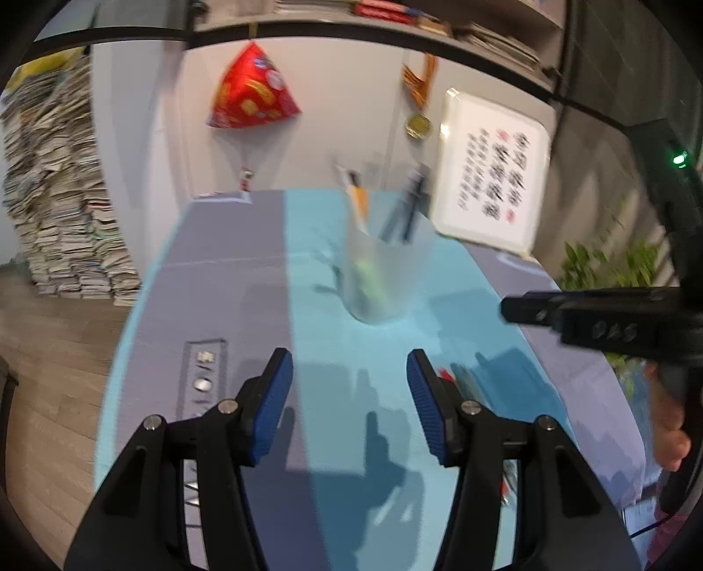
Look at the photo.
Q: which one closer to camera, the yellow pen at (358, 200) or the red hanging ornament at (253, 92)? Return JSON.
A: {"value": "yellow pen"}
Q: How far away from the viewer does pixel (215, 343) sit, in cm? Return JSON.
A: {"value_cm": 21.6}
Q: In three-dimensional space, how far apart are the frosted plastic cup at (381, 277) and the red hanging ornament at (253, 92), in cm? Return JSON.
A: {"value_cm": 41.4}
Q: hey which is further back, the medal at (418, 125) or pixel (244, 422)
Return JSON.
A: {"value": "medal at (418, 125)"}
Q: Is the separation between the frosted plastic cup at (381, 277) and the camera under 40 cm? Return JSON.
A: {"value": true}
Q: what is distance of the printed strip at (202, 374) to the camera
In cm, please. Return JSON.
A: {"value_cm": 19.2}
Q: Depth reading at pixel (263, 273), in cm? Return JSON.
A: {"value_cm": 28.8}
Q: What's the range from the camera to pixel (391, 413), in cm? Return JSON.
A: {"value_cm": 19.3}
